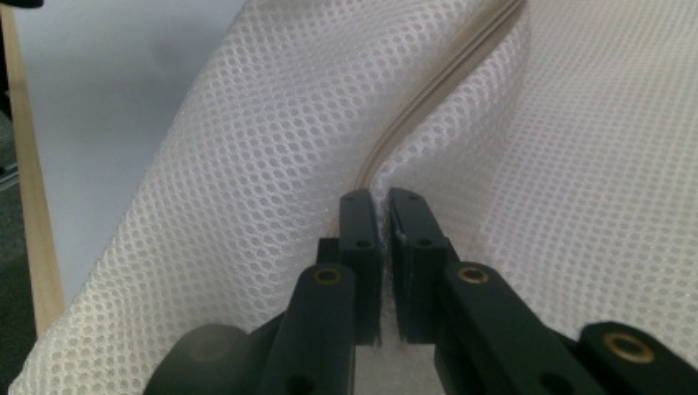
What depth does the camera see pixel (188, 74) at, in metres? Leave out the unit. 0.232
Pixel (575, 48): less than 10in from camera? Yes
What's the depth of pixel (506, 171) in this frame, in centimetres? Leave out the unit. 15.8
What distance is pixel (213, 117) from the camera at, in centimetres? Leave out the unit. 13.0
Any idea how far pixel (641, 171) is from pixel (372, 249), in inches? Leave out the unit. 5.4
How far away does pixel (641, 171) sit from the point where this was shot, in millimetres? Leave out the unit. 147
